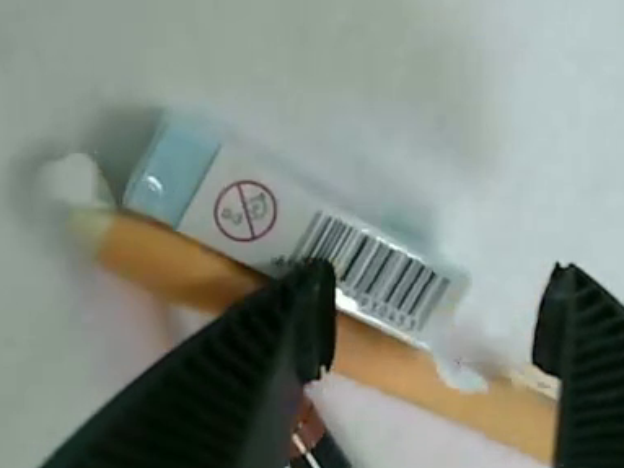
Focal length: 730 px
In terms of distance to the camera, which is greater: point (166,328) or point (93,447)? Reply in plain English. Out of point (166,328) and point (93,447), the one further from the camera is point (166,328).
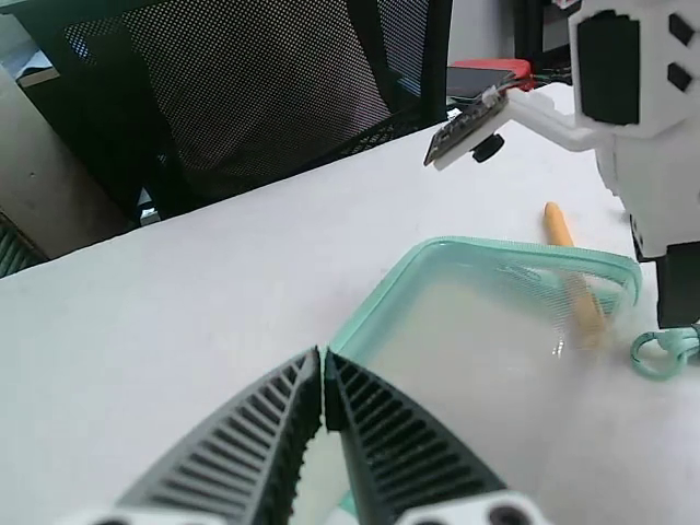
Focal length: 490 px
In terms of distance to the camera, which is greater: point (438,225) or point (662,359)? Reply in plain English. Out of point (438,225) and point (662,359), the one further from the camera is point (438,225).
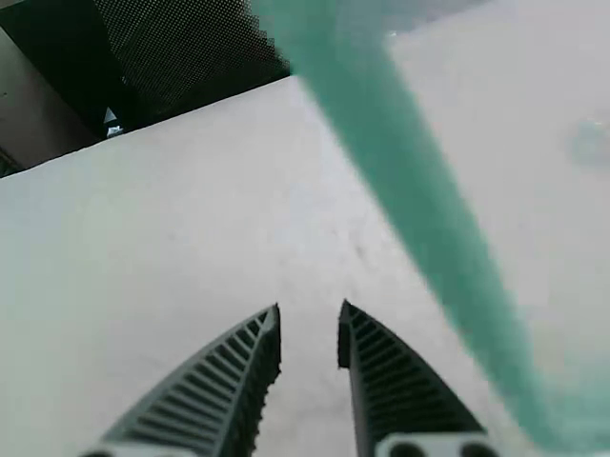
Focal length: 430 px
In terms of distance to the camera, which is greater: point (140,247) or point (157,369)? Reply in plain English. Out of point (140,247) and point (157,369), the one further from the camera is point (140,247).
